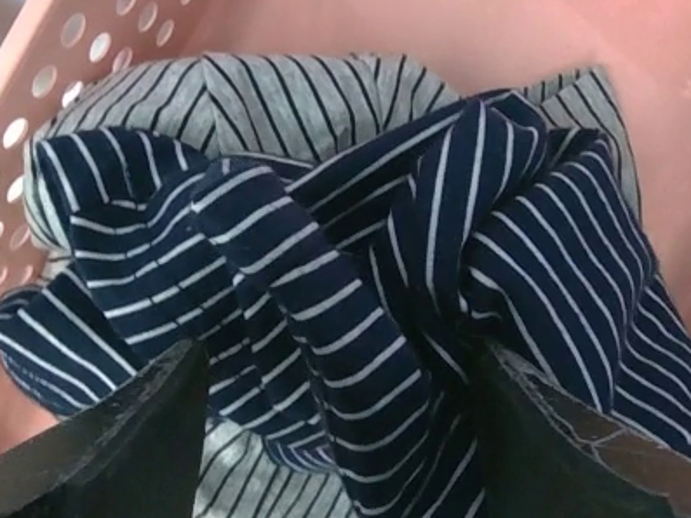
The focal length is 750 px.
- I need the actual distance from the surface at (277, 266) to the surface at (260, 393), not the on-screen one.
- 0.032 metres
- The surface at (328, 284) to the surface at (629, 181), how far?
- 0.147 metres
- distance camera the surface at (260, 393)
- 0.151 metres
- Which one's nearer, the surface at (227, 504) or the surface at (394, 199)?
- the surface at (394, 199)
